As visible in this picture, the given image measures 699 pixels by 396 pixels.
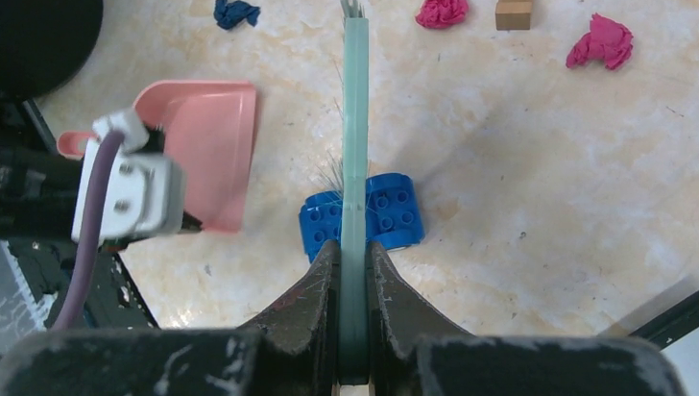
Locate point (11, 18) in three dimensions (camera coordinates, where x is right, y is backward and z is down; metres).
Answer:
(-0.350, -0.441, -0.186)

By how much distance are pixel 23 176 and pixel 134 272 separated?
20.6cm

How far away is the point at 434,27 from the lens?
336 millimetres

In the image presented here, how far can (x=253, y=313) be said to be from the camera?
14.60 inches

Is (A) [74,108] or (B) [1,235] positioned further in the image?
(A) [74,108]

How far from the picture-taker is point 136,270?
0.43 m

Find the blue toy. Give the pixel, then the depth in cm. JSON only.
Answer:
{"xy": [393, 212], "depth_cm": 31.0}

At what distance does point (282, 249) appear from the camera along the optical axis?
1.208ft

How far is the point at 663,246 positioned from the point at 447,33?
22.2 cm

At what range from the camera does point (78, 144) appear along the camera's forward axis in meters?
0.49

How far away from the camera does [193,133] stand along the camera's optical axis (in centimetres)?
43.0

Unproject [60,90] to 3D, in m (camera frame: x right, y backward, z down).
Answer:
(-0.360, -0.527, -0.133)

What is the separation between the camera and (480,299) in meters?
0.30

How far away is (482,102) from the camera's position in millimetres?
317

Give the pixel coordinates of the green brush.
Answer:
(354, 105)

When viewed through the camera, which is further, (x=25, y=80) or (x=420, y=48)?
(x=25, y=80)

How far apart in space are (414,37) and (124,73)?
0.34m

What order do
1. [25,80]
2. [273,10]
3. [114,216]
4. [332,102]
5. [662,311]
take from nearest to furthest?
[114,216] → [662,311] → [332,102] → [273,10] → [25,80]

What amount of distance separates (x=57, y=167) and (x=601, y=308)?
0.36 m
